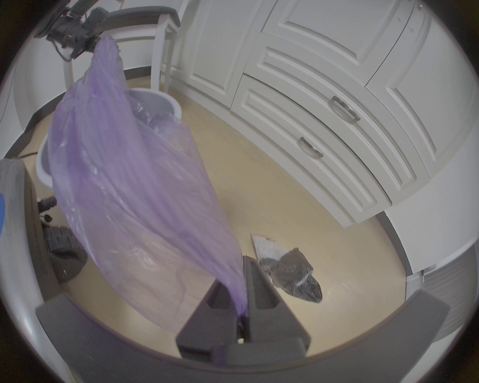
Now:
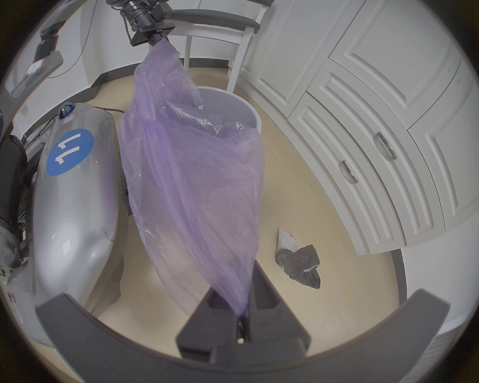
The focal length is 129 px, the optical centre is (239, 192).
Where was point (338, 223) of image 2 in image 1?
[313, 203]
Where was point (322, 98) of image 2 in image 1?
[262, 75]
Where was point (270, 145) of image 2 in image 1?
[217, 142]
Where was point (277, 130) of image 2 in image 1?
[223, 123]
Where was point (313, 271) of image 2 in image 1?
[308, 280]
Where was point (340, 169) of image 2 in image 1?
[301, 147]
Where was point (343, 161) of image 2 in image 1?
[301, 138]
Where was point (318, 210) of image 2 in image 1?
[289, 196]
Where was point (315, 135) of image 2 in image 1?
[264, 118]
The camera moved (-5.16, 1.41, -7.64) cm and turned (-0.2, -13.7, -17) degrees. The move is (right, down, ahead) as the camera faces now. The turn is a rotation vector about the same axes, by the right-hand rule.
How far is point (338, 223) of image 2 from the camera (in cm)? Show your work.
Match in image 1: (313, 203)
Lens distortion: too large to triangulate
Depth: about 52.1 cm
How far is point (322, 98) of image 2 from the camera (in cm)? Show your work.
Match in image 1: (262, 75)
Lens distortion: too large to triangulate
Depth: about 40.8 cm
